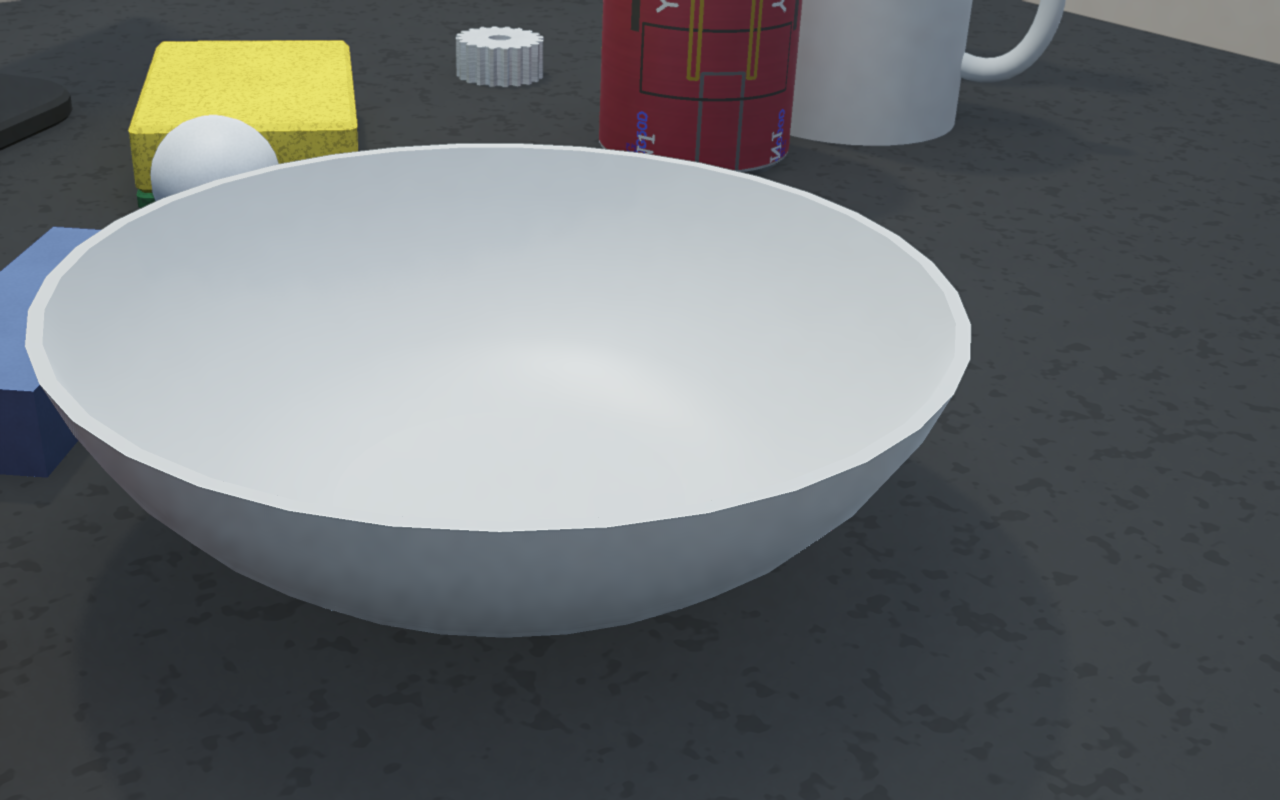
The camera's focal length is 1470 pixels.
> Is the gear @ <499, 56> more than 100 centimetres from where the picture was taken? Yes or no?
no
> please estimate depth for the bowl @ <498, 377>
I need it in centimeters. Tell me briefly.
About 38.0 centimetres.
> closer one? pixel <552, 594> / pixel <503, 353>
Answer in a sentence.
Pixel <552, 594> is in front.
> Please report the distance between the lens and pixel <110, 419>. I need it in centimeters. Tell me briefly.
Looks like 29.5 centimetres.
